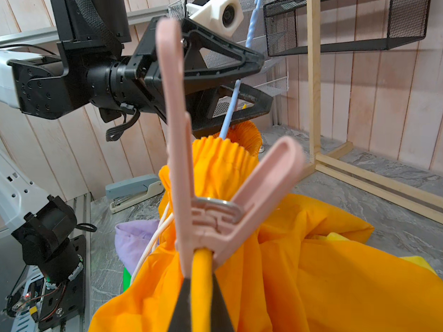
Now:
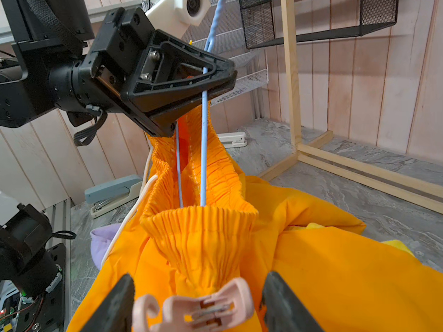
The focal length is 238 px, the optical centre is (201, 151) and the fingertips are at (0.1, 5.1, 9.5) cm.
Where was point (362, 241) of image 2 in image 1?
[383, 256]
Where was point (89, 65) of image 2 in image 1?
[134, 67]
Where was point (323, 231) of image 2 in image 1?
[344, 244]
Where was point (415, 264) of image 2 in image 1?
[437, 283]
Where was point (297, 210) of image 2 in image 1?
[316, 220]
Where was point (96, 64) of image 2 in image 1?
[140, 66]
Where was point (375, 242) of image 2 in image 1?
[395, 257]
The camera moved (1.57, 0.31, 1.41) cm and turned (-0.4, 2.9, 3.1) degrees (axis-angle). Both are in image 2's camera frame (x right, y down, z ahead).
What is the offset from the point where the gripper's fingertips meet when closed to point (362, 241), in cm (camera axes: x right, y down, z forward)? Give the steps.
Same point in image 1: (383, 256)
Lens distortion: small
Without the rotation = (383, 256) rotated by (0.4, -2.9, -3.1) degrees = (369, 241)
Shift in x = 369 - 362 = 7 px, too small to triangulate
Depth by eye ≈ 20.6 cm
Right of the camera ≈ 14.1 cm
Down from the camera ≈ 7.3 cm
Offset = (right, down, depth) - fingertips = (14.1, 7.3, 20.6) - (0.1, 5.1, 9.5) = (14.0, 2.2, 11.1) cm
Between the fingers? no
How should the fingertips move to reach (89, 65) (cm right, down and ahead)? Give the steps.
Same point in image 1: (134, 67)
Lens distortion: small
Without the rotation = (134, 67) rotated by (0.4, -2.9, -3.1) degrees = (116, 68)
Shift in x = 116 - 89 = 27 px
Pixels from centre = 116 - 201 = -85 px
Depth = (focal length * move right - pixels from centre * move ahead) / shift = (238 * 1.57 - (-85) * 1.41) / 27 = (373.66 - (-119.85)) / 27 = 493.51 / 27 = 18.3 cm
Right of the camera ≈ -8.6 cm
Down from the camera ≈ -6.2 cm
Offset = (right, down, depth) - fingertips = (-8.6, -6.2, 18.3) - (0.1, 5.1, 9.5) = (-8.7, -11.3, 8.8) cm
Between the fingers? no
